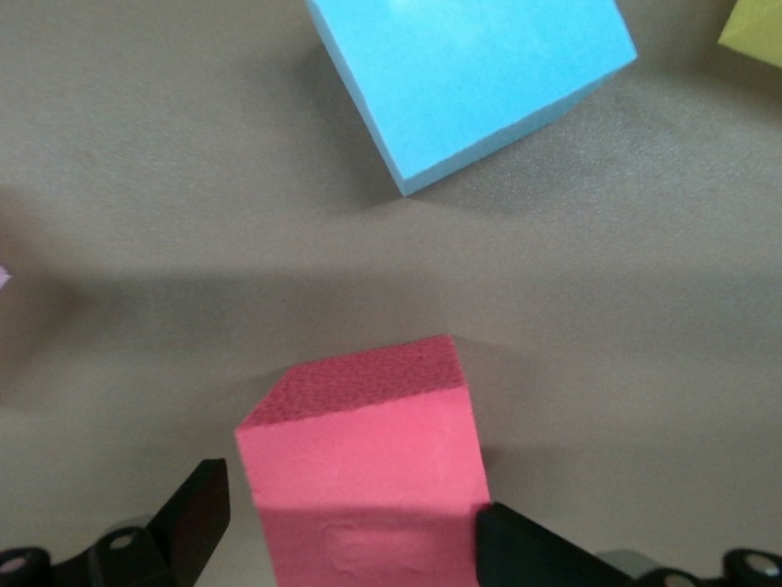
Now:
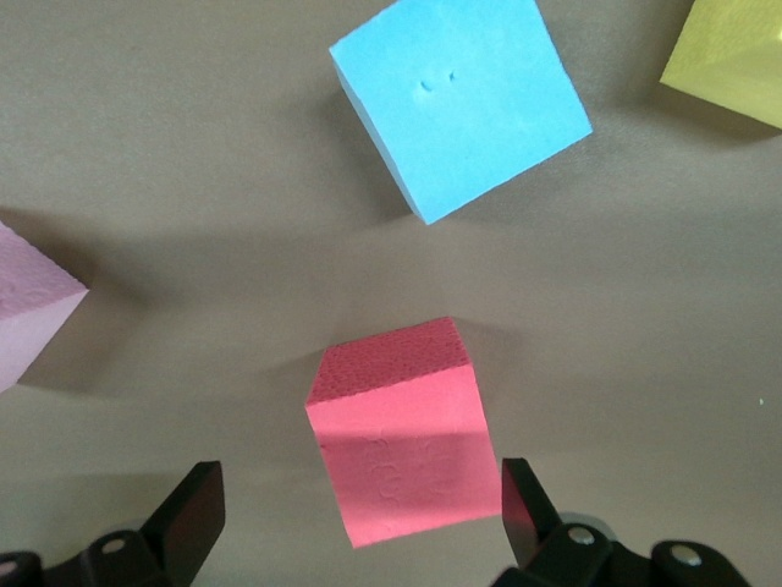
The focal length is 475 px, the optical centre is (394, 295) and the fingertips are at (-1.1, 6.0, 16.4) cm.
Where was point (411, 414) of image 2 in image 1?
[380, 453]
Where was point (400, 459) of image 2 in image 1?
[362, 515]
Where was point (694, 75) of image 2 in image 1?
[764, 25]
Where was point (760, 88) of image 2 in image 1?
out of view
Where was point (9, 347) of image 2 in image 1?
out of view
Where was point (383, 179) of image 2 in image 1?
[366, 151]
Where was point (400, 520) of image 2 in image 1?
out of view
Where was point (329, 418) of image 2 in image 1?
[266, 453]
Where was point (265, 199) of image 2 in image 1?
[224, 175]
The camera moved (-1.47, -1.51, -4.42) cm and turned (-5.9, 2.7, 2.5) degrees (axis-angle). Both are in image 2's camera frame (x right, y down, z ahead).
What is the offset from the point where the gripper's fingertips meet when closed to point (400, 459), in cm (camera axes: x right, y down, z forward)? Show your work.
In image 1: (362, 515)
Lens distortion: small
Corrected for the turn = (362, 515) rotated by (5.9, -2.7, -2.5) degrees = (349, 460)
Parallax in x = 349 − 400 = -51 px
Pixels from centre = 349 − 394 = -45 px
Depth = (focal length × move right − pixels from centre × move ahead) ÷ parallax = (475 × (-1.47) − (-45) × (-4.42)) ÷ (-51) = (-698.25 − 198.9) ÷ (-51) = -897.15 ÷ (-51) = 17.6 cm
Right of the camera = (x − centre x) × depth ÷ focal length = (400 − 394) × 17.6 ÷ 475 = 0.2 cm
Down from the camera = (y − centre y) × depth ÷ focal length = (459 − 295) × 17.6 ÷ 475 = 6.1 cm
From the fingertips = (right, down, depth) − fingertips = (0.2, 6.1, 17.6) − (-1.1, 6.0, 16.4) = (1.3, 0.1, 1.2) cm
If I closed now, would that point be between the fingertips? maybe
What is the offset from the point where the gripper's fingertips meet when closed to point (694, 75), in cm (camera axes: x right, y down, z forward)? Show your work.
In image 1: (764, 25)
Lens distortion: small
Corrected for the turn = (764, 25) rotated by (5.9, -2.7, -2.5) degrees = (739, -49)
Parallax in y = -49 − 75 = -124 px
Pixels from centre = -49 − 295 = -344 px
Depth = (focal length × move down − pixels from centre × move ahead) ÷ parallax = (475 × (-1.51) − (-344) × (-4.42)) ÷ (-124) = (-717.25 − 1520.48) ÷ (-124) = -2237.73 ÷ (-124) = 18.0 cm
Right of the camera ≈ 11.5 cm
Down from the camera ≈ -8.5 cm
From the fingertips = (right, down, depth) − fingertips = (11.5, -8.5, 18.0) − (-1.1, 6.0, 16.4) = (12.6, -14.5, 1.6) cm
If I closed now, would that point be between the fingertips? no
